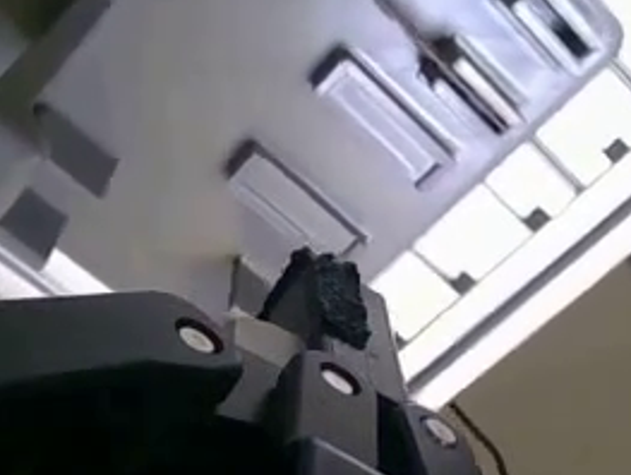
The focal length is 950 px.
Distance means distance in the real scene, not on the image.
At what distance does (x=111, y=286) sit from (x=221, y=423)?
0.939 ft

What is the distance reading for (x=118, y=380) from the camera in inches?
3.72

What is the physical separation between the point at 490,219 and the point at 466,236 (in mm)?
12

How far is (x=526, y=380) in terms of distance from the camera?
135.9 cm

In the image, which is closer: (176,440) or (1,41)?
(176,440)

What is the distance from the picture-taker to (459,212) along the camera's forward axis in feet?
1.253

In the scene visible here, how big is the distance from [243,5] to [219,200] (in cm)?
7.3

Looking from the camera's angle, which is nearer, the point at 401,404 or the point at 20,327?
the point at 20,327

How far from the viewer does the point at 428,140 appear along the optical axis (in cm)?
35.3

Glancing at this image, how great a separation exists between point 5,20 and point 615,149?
23.1cm

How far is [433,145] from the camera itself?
1.160 ft

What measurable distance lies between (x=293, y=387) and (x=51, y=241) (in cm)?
25.8

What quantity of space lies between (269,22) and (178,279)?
0.357 ft

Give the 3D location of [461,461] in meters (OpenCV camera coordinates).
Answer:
(0.018, 0.028, 0.118)

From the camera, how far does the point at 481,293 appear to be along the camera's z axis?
0.401 meters

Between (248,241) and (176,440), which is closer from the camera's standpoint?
(176,440)

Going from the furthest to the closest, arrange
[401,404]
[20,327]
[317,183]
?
[317,183] → [401,404] → [20,327]

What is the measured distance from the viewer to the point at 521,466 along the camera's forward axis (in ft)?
4.698

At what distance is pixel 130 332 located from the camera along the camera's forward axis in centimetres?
10.1

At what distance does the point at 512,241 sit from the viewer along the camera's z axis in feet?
1.273

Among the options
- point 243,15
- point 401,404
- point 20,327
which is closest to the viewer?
point 20,327

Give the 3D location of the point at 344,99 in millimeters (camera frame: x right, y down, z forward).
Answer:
(10, -48, 346)

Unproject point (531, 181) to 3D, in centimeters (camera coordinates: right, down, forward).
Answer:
(8.4, -2.1, 37.7)
